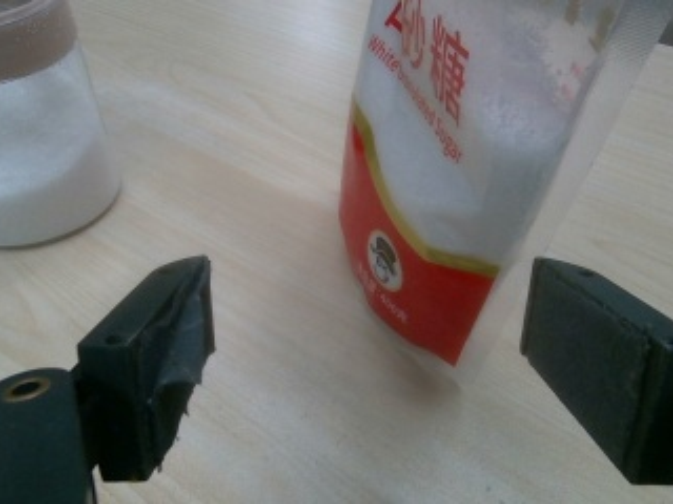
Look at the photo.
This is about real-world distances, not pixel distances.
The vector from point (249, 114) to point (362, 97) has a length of 15.0 centimetres.
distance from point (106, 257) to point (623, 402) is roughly 19.8 centimetres
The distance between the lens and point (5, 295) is 18.3 centimetres.
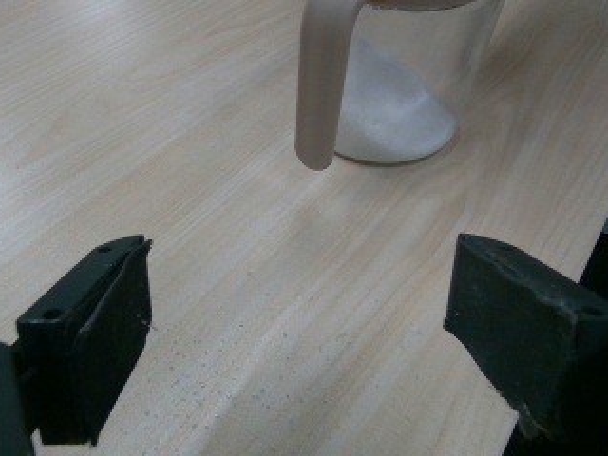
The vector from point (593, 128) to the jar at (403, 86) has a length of 11.9 centimetres.
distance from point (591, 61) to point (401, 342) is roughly 23.2 centimetres
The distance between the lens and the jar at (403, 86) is 17.4 centimetres.
